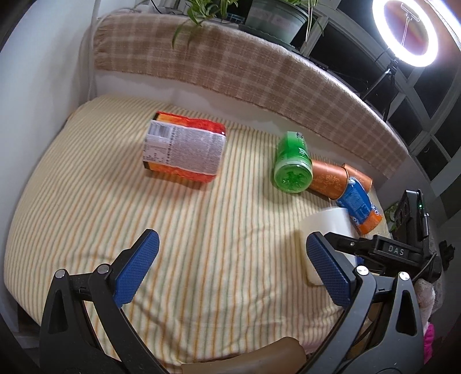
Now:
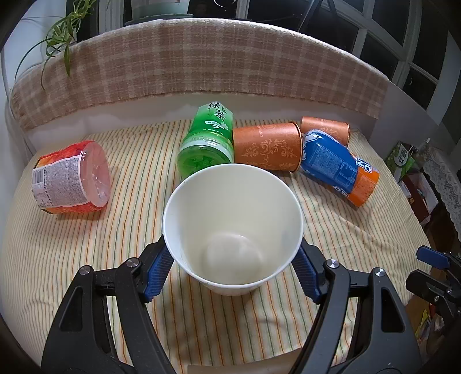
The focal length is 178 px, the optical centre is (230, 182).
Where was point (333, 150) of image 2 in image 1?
[361, 194]
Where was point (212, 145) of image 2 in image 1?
[308, 169]
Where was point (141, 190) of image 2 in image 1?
[240, 178]
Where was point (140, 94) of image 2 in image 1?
[246, 98]
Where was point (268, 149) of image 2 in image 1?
[328, 181]
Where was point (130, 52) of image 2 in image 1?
[255, 62]
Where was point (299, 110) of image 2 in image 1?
[340, 155]
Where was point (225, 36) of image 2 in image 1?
[323, 89]
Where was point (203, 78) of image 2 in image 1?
[295, 110]
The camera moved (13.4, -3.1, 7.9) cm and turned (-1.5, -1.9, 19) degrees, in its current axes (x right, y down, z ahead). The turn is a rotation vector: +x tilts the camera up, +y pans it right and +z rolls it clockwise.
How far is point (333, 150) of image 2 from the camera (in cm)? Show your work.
Match in image 1: (361, 194)
Lens distortion: too large to triangulate
Depth by eye ~ 20.6 cm
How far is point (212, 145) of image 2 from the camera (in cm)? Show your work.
Match in image 1: (308, 169)
Lens distortion: too large to triangulate
Depth by eye ~ 17.7 cm
